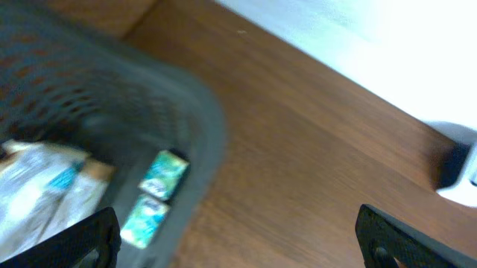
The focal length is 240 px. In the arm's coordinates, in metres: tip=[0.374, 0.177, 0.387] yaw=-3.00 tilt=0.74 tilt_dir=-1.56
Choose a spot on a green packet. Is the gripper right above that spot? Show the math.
Green packet: pixel (144, 219)
Where the gripper would land: (214, 206)
Gap right in the picture ≈ -0.118 m
Gap up in the picture ≈ -0.023 m
Picture right, in the arm's axes = (cos(yaw), sin(yaw)) = (cos(-3.00), sin(-3.00)) = (-0.990, -0.141)
Picture up, in the arm's axes = (-sin(yaw), cos(yaw)) = (0.141, -0.990)
Move = gap right × picture right + gap up × picture up = -0.118 × (-0.990, -0.141) + (-0.023) × (0.141, -0.990) = (0.114, 0.039) m
Goal = tip + move = (0.374, 0.177) + (0.114, 0.039) = (0.488, 0.216) m
Distance to move = √(0.114² + 0.039²) = 0.120 m
Lined up (within 0.02 m)? 0.120 ≥ 0.02, so no
